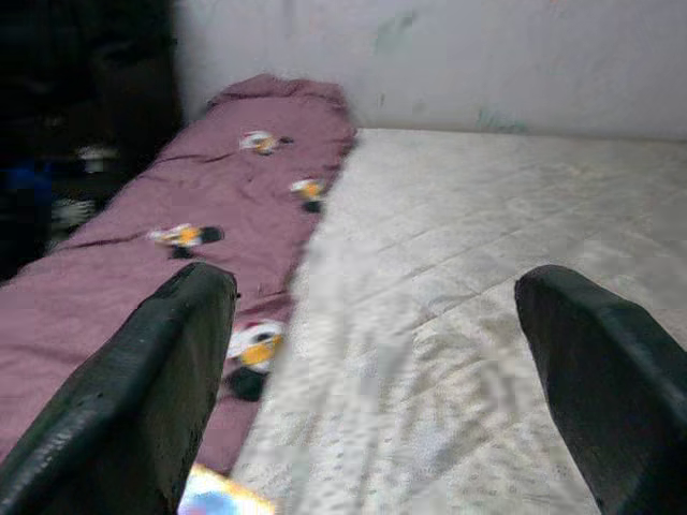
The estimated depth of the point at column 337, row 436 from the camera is 491 millimetres.
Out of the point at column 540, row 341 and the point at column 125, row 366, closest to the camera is the point at column 125, row 366.
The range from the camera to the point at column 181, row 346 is 70 millimetres.
